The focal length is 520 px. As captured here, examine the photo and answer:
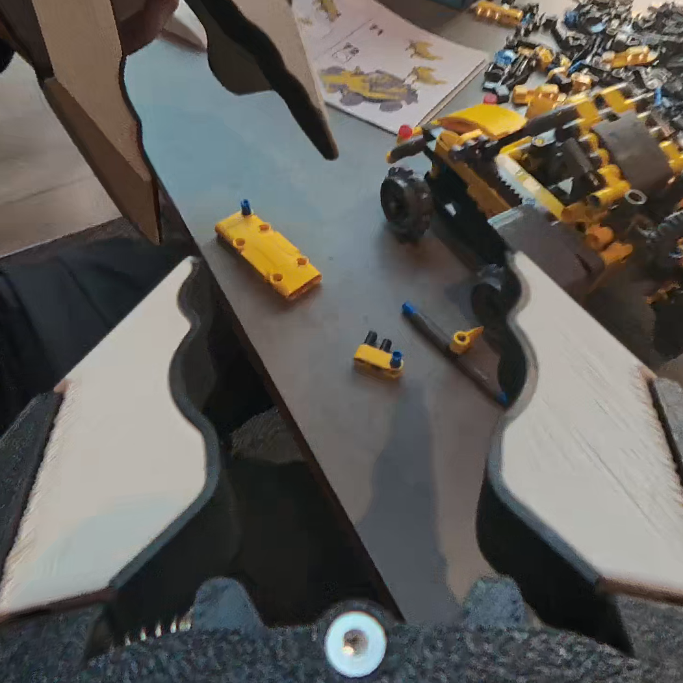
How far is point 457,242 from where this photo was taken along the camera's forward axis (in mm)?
292

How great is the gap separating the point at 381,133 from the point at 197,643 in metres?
0.337

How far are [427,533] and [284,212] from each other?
0.190 meters

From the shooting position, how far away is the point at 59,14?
169mm

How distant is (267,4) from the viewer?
208mm

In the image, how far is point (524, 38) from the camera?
395 mm

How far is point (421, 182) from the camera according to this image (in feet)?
0.865

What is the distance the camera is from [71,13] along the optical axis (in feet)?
0.558

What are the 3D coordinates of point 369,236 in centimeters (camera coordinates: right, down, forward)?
(1.7, -6.2, 29.4)

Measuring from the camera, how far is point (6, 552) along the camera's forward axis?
0.220ft

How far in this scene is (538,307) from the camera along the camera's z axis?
0.109 metres

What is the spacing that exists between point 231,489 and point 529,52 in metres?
0.389

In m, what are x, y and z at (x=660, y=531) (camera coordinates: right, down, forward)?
(0.041, 0.024, 0.067)

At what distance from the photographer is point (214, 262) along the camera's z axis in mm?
284

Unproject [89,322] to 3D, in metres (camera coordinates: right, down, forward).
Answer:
(-0.175, -0.017, 0.372)
